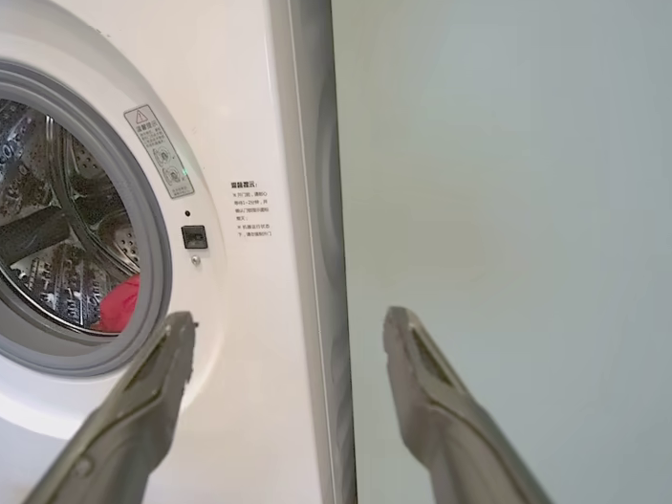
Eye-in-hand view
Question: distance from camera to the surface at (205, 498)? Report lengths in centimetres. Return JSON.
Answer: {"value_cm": 52.9}

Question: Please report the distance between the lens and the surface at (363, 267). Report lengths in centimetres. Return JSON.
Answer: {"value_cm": 39.0}

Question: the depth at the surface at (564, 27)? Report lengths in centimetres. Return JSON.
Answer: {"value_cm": 31.1}

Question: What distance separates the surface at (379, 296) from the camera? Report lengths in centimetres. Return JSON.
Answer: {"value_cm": 39.9}

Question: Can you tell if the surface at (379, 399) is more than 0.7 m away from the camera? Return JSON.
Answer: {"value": false}

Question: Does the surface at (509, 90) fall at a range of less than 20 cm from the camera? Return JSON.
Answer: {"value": false}

